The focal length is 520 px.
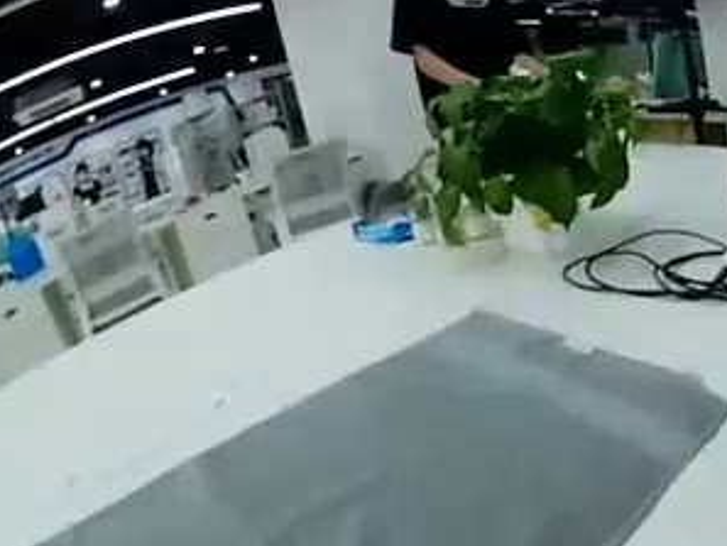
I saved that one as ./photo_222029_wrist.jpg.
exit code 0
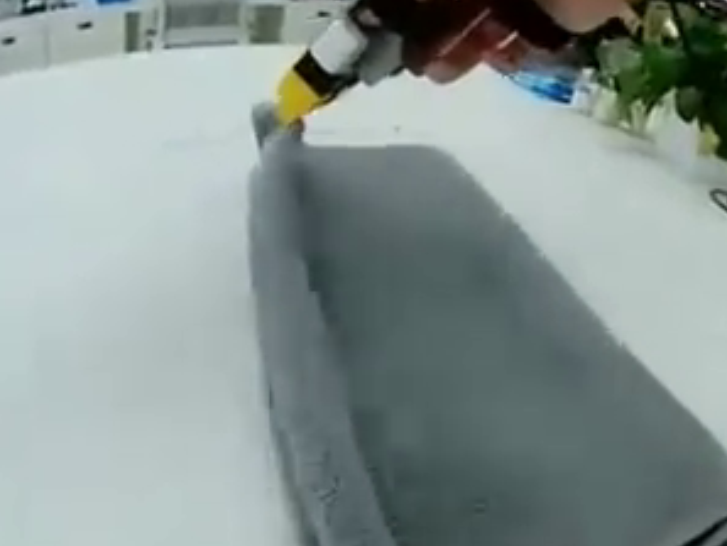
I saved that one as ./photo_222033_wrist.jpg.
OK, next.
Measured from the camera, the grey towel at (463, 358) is 214 mm away.
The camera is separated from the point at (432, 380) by 201 mm.
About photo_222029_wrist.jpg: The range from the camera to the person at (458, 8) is 1915 mm.
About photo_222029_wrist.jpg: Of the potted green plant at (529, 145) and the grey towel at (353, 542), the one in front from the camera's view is the grey towel.
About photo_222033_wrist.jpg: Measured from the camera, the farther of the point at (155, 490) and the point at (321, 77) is the point at (321, 77).
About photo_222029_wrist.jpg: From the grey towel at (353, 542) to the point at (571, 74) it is 663 mm.
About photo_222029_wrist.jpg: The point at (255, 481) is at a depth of 425 mm.
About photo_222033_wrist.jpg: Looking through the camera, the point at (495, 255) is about 303 mm away.
